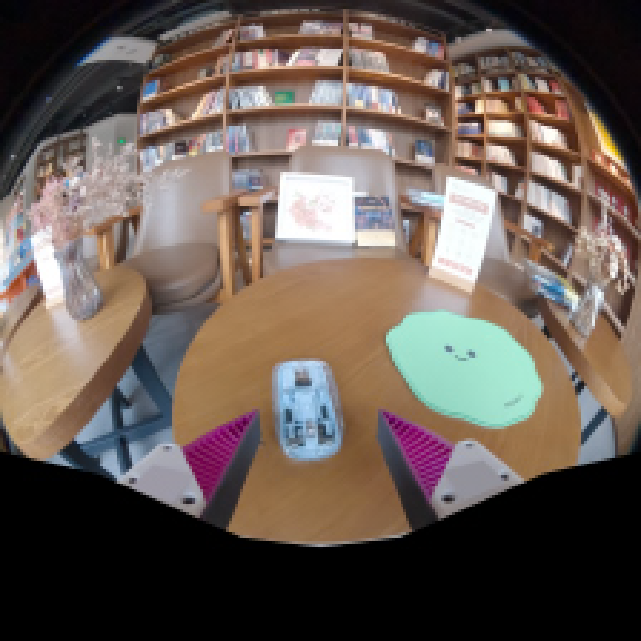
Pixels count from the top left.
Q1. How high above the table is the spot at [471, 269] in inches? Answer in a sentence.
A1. It's 1.8 in up.

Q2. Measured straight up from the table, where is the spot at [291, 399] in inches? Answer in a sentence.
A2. Its height is 0.6 in.

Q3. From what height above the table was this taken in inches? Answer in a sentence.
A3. It's 8.2 in up.

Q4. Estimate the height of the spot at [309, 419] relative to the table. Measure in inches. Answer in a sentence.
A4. It's 0.6 in up.

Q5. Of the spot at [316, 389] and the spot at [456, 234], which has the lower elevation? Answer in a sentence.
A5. It's the spot at [316, 389].

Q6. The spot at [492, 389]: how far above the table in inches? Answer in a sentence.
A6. It's 0.0 in up.

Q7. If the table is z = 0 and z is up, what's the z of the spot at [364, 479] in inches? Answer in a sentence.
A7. It's 0.0 in up.

